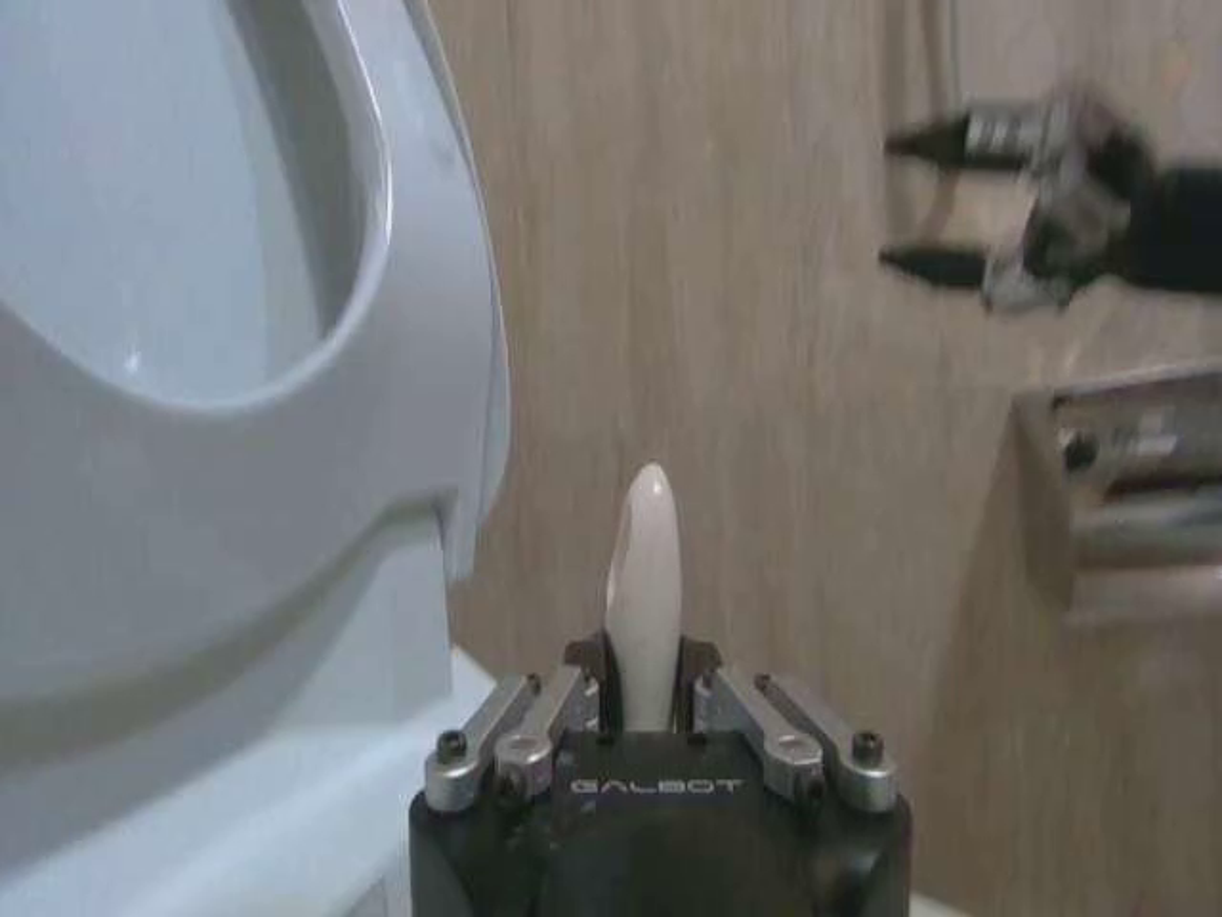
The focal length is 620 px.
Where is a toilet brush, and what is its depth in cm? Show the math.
Location: (644, 564)
Edges: (606, 595), (683, 598)
Apparent size = sqrt((683 - 606)**2 + (598 - 595)**2) = 77 px
True size ~ 2.4 cm
Distance from the camera = focal length * true size / apparent size = 620 * 2.4 / 77 = 19.3 cm
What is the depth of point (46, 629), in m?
0.173
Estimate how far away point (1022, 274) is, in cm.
34.1
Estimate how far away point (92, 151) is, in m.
0.247
